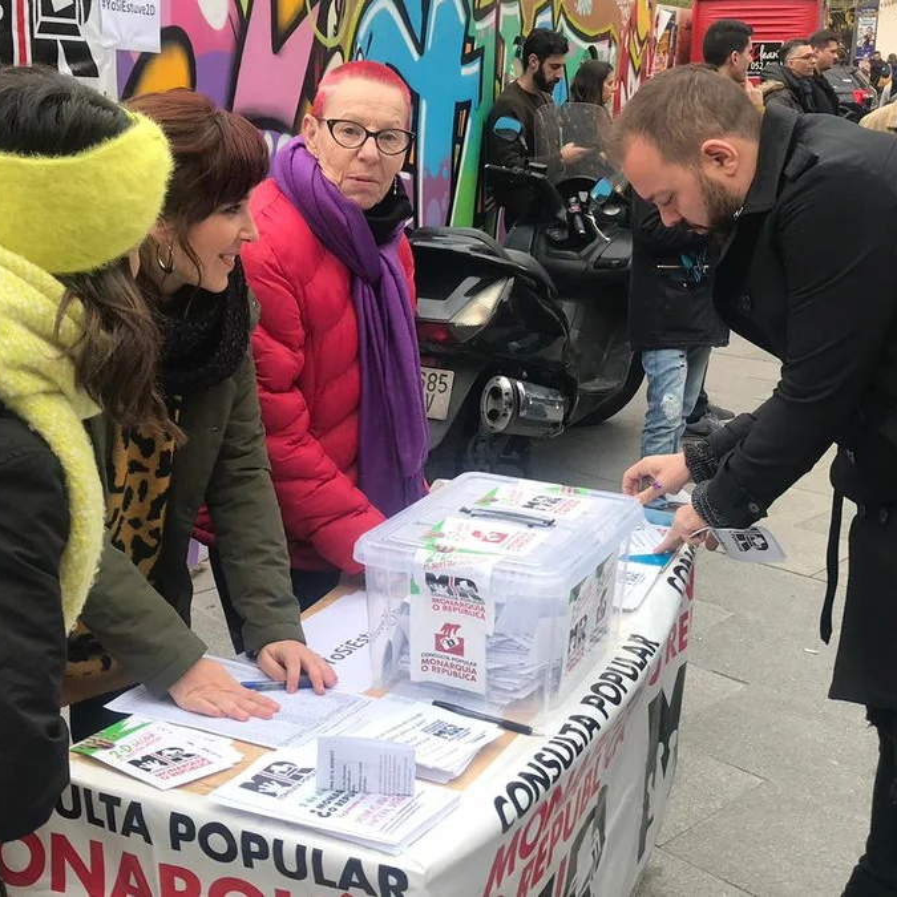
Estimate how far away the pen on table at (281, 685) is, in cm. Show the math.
Edge pixels: (242, 685), (312, 685)
Physical span ~ 11.3 cm
Span in pixels = 312 - 242 = 70 px
Focal length ~ 1250 px
Depth = focal length * physical span / span in pixels = 1250 * 11.3 / 70 = 201.8 cm
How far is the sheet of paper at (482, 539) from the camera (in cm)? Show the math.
Edge pixels: (432, 531), (540, 543)
Physical span ~ 17.7 cm
Span in pixels = sqrt((540 - 432)**2 + (543 - 531)**2) = 109 px
Depth = focal length * physical span / span in pixels = 1250 * 17.7 / 109 = 203.0 cm
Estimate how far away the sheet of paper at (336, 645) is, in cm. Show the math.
Edge pixels: (342, 594), (349, 694)
Physical span ~ 17.8 cm
Span in pixels = sqrt((349 - 342)**2 + (694 - 594)**2) = 100 px
Depth = focal length * physical span / span in pixels = 1250 * 17.8 / 100 = 222.5 cm
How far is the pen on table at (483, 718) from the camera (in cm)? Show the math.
Edge pixels: (431, 703), (536, 733)
Physical span ~ 16.5 cm
Span in pixels = sqrt((536 - 431)**2 + (733 - 703)**2) = 109 px
Depth = focal length * physical span / span in pixels = 1250 * 16.5 / 109 = 189.2 cm
